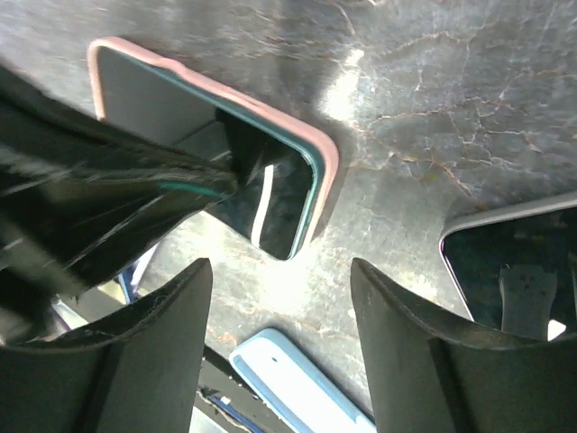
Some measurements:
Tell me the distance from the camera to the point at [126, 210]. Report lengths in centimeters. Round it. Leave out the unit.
14
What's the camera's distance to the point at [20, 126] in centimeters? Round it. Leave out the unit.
10
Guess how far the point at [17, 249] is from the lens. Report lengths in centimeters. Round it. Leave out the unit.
11
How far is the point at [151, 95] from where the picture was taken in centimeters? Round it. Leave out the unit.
18
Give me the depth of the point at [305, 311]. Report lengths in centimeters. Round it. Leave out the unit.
23
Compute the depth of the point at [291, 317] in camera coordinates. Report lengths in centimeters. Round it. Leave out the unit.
24
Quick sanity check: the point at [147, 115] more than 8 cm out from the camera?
Yep.
